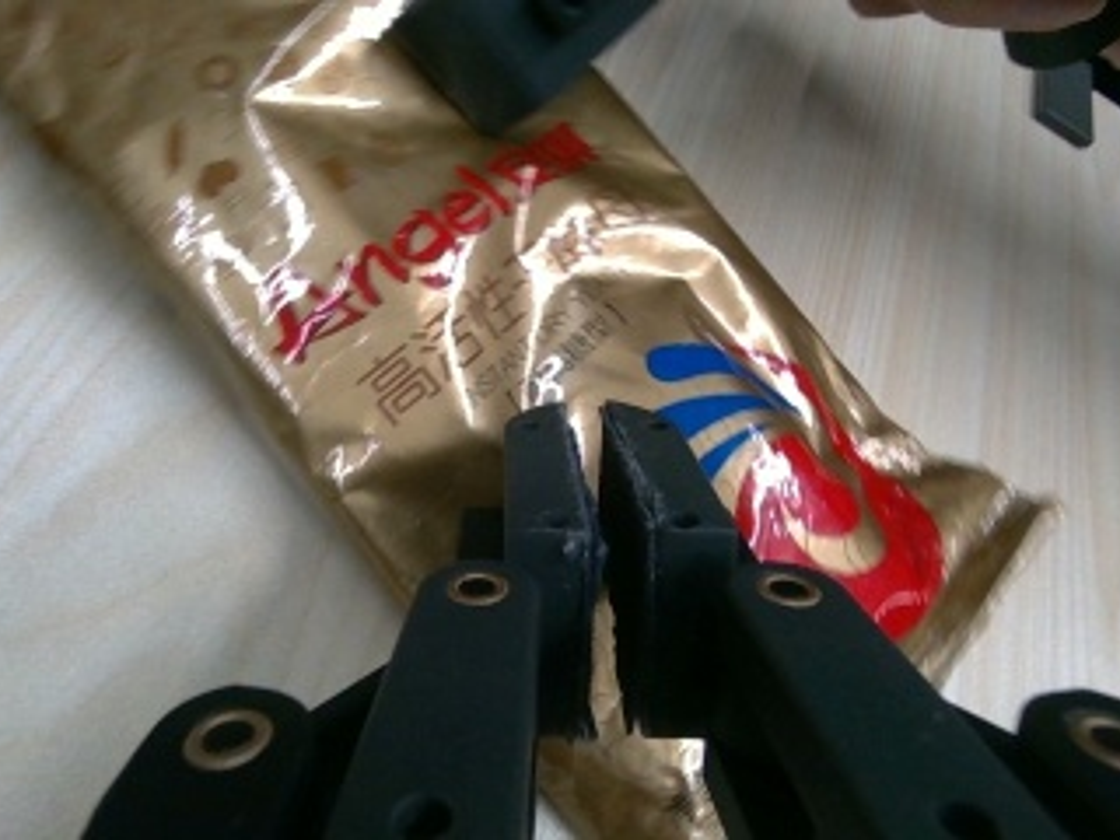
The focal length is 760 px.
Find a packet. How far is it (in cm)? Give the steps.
Position in the image: (439, 274)
Endpoints: (298, 463), (631, 119)
Span in pixels = √((631 - 298)² + (463 - 119)²) = 479 px
Real span ≈ 7.2 cm
Depth = focal length × real span / span in pixels = 760 × 7.2 / 479 = 11.4 cm
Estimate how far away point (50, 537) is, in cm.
10.3
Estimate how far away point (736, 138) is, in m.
0.187
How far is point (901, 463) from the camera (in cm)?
13.0
